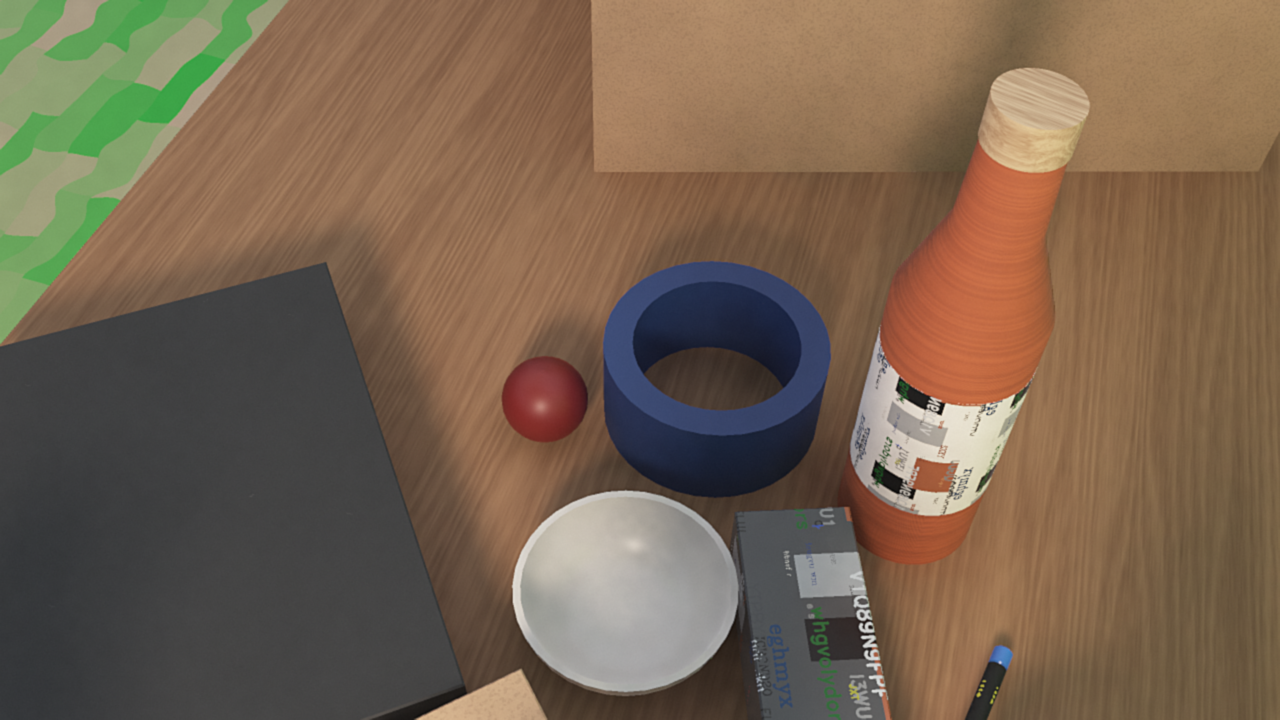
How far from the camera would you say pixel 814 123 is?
2.208 ft

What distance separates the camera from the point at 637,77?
2.122 ft

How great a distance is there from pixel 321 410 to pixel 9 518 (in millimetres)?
128

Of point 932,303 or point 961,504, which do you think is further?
point 961,504

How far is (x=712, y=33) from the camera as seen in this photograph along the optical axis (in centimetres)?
62.6

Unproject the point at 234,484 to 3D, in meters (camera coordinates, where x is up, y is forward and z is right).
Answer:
(-0.051, 0.506, -0.166)

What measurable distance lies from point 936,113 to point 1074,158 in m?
0.091

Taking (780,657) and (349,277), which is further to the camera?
(349,277)

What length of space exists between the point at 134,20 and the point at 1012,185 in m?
2.251

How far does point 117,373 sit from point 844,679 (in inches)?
13.23

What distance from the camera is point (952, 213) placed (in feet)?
1.381

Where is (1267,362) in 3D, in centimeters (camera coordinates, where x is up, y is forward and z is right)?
(-0.1, 61.6, 31.3)

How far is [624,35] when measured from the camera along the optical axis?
626mm

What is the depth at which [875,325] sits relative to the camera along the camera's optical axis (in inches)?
24.69

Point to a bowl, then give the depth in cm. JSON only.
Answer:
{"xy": [625, 592], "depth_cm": 52.3}

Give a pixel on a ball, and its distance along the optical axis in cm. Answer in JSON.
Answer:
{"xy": [544, 399], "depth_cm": 54.9}

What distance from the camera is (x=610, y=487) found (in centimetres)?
56.2

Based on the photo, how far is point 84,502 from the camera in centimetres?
49.9
